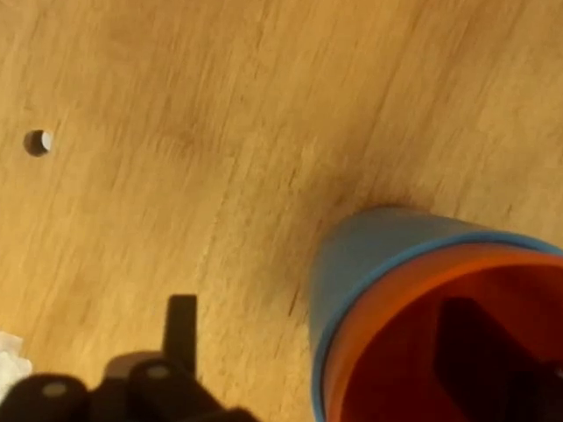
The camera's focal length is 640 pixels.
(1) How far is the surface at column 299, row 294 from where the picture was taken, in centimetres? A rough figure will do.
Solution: 24 cm
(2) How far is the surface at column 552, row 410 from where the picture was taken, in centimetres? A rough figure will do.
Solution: 11 cm
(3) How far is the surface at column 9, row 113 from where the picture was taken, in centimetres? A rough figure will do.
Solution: 22 cm
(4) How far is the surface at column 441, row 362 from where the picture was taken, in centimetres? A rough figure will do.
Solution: 17 cm
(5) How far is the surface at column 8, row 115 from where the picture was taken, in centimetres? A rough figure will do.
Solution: 22 cm
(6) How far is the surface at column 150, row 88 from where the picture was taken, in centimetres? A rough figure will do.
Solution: 22 cm
